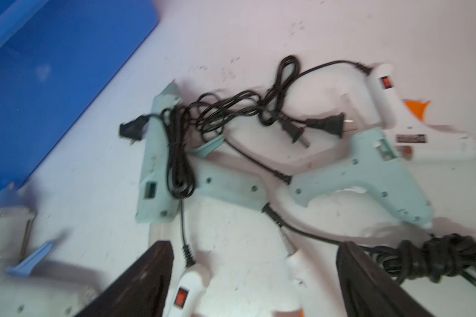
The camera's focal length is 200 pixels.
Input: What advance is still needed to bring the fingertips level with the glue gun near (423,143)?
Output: approximately 5.0 inches
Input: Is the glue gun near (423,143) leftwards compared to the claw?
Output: no
